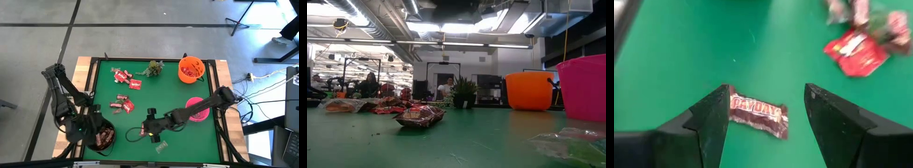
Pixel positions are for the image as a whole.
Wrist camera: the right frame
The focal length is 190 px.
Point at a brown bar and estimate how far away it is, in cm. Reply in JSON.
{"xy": [757, 115], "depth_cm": 23.6}
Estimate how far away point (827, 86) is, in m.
0.266
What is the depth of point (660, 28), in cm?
27.1
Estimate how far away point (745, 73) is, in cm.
26.0
